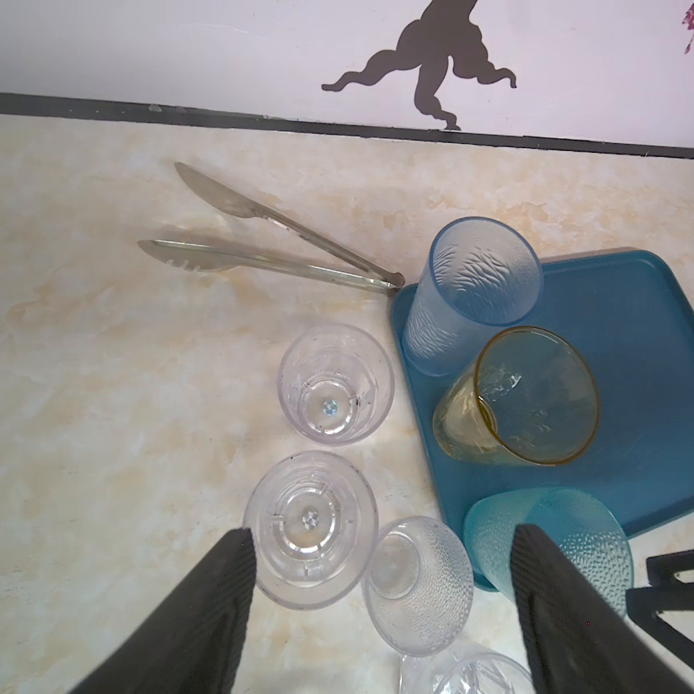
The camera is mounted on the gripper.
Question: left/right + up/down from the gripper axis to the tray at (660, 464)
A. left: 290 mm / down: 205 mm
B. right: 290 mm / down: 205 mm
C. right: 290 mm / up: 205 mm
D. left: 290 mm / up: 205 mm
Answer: B

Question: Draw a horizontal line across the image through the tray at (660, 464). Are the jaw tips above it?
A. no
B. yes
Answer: A

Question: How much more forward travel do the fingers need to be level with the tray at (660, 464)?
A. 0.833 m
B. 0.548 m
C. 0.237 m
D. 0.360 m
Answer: C

